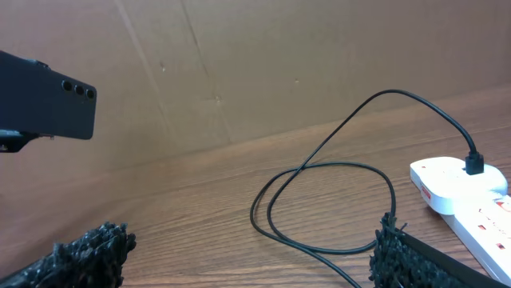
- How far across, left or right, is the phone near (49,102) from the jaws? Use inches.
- 9.3 in to the left
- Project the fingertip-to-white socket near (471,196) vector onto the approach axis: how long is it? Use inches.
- 5.6 in
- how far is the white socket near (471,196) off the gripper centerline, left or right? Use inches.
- 8.6 in to the right
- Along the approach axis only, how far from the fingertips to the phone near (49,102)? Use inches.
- 8.5 in
